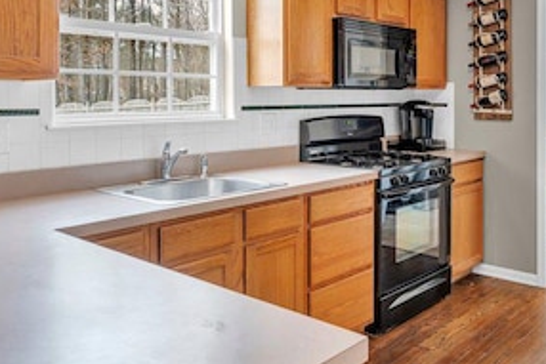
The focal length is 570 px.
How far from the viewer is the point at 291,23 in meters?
3.04

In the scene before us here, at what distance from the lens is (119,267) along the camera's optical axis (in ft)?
5.04

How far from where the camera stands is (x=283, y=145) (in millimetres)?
3463

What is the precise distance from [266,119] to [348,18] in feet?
2.53

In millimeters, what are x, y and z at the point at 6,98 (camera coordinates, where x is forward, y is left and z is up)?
(2475, 1012, 349)

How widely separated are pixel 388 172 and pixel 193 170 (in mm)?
1029

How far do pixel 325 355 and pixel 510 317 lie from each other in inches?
108

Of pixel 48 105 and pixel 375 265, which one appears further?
pixel 375 265

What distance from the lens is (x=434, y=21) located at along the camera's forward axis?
3.97 meters

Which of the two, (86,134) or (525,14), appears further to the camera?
(525,14)

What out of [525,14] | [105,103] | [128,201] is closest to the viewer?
[128,201]

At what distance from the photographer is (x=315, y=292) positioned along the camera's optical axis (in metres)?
2.91

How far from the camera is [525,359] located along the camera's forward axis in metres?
2.80

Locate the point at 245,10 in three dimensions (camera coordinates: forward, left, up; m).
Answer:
(3.19, 0.15, 0.97)

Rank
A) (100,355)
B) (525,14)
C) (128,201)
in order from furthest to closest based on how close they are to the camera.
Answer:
(525,14), (128,201), (100,355)

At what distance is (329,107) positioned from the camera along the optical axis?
12.2 feet

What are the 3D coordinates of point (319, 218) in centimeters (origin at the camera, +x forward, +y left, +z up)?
(287, -24, -17)

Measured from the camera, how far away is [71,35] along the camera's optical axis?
2721 mm

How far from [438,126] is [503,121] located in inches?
21.7

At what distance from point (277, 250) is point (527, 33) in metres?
2.32

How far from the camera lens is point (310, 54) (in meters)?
3.16

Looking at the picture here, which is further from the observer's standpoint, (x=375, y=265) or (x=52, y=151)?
(x=375, y=265)

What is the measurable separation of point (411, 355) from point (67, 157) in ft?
6.14
